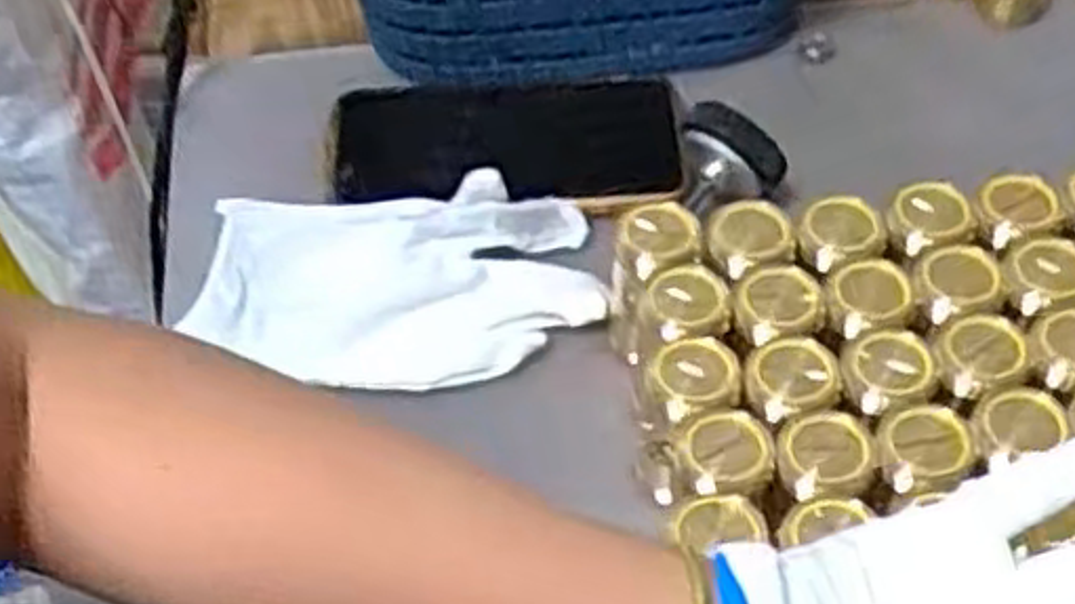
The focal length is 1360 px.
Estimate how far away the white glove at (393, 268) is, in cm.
53.6
